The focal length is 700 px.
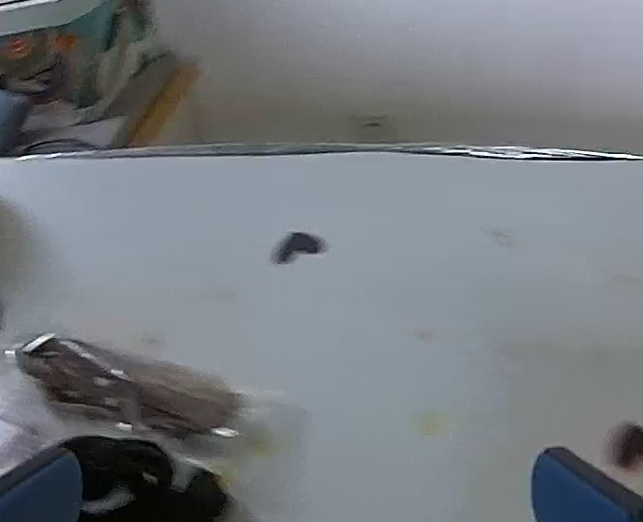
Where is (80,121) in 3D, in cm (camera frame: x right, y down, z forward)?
(-38.7, -22.6, 106.3)

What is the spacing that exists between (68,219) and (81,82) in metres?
0.654

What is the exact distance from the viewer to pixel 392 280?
391mm

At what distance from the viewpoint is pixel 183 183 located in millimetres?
493

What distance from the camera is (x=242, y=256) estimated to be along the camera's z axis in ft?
1.380

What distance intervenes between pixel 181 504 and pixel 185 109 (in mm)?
1127

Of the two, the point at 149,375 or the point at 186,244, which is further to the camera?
the point at 186,244

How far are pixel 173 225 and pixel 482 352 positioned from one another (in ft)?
0.723

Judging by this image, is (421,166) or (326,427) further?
(421,166)

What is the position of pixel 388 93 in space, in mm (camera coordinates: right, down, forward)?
(128, -323, 1314)

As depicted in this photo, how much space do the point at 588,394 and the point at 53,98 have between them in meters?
0.965

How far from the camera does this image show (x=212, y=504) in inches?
10.75

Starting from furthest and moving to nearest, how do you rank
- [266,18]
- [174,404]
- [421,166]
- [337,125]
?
[337,125]
[266,18]
[421,166]
[174,404]

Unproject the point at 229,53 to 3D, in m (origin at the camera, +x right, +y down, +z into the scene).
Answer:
(-0.179, -0.405, 1.315)

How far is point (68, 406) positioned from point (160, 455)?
8.4 cm

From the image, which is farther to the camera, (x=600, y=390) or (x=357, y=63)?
(x=357, y=63)

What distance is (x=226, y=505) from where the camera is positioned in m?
0.279

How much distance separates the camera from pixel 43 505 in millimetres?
109

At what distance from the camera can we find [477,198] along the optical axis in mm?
445

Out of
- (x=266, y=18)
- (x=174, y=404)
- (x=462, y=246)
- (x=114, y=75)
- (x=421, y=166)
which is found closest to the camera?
(x=174, y=404)

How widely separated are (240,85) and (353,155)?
3.003 ft

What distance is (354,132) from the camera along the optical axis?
4.521 feet

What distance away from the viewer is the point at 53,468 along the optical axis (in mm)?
114
